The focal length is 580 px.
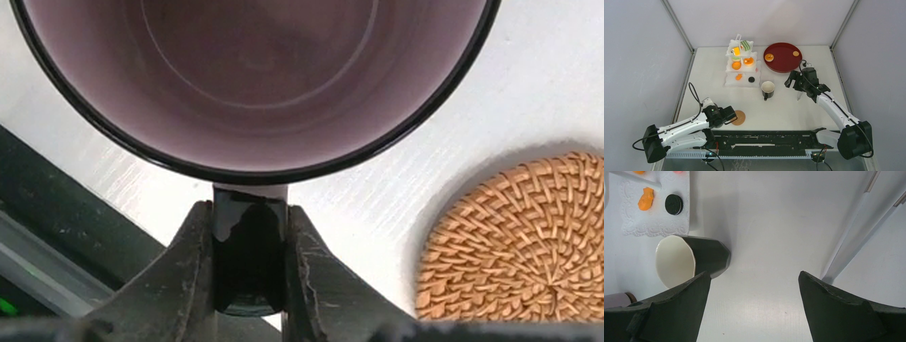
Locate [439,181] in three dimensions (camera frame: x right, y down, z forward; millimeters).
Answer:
(49, 4, 212)

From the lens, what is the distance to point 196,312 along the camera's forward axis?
0.269ft

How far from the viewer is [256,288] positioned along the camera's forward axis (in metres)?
0.12

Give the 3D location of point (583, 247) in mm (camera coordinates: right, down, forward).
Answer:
(101, 27, 218)

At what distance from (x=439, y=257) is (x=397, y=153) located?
0.132ft

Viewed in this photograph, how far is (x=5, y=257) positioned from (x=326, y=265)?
149 mm

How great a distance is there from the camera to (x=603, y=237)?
0.22 meters

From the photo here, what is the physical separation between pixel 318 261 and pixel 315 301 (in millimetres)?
18

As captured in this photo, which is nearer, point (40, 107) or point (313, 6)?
point (313, 6)

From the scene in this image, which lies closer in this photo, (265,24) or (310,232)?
(310,232)

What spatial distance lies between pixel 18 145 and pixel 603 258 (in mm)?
214

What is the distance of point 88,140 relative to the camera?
0.20 m

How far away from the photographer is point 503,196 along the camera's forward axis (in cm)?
20.9

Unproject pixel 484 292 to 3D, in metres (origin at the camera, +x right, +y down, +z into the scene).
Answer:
(0.065, 0.044, 0.217)

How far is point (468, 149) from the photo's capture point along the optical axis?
8.28 inches

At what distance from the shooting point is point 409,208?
0.21m

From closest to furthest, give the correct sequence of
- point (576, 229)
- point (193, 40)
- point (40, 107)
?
point (193, 40), point (40, 107), point (576, 229)

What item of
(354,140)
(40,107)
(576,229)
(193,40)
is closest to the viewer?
(354,140)

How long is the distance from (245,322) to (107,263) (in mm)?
56

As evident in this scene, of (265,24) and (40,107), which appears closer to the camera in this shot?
(265,24)

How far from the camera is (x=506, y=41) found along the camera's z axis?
0.666ft

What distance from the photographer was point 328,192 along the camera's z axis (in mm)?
209

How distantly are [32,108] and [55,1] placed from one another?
0.309ft
